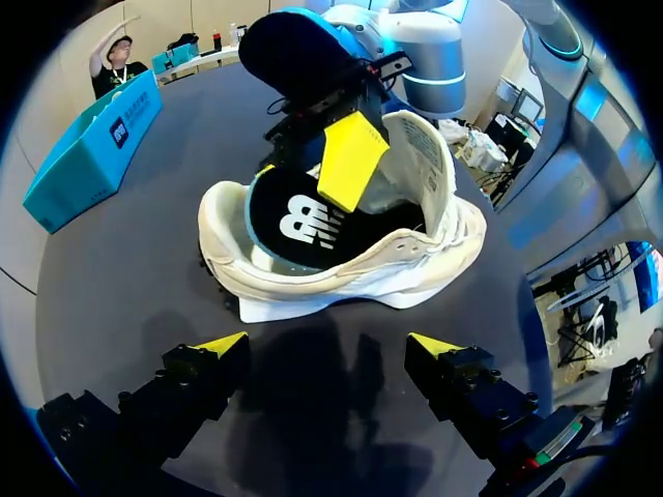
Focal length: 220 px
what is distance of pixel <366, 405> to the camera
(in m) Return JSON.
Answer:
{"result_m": 0.166}
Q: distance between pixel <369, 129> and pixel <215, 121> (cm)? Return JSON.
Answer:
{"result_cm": 39.1}
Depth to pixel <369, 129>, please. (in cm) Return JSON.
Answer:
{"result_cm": 9.6}
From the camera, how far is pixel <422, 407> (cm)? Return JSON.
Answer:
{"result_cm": 16.7}
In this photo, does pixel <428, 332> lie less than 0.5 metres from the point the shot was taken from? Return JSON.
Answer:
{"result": true}
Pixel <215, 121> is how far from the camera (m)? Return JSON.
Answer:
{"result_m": 0.331}
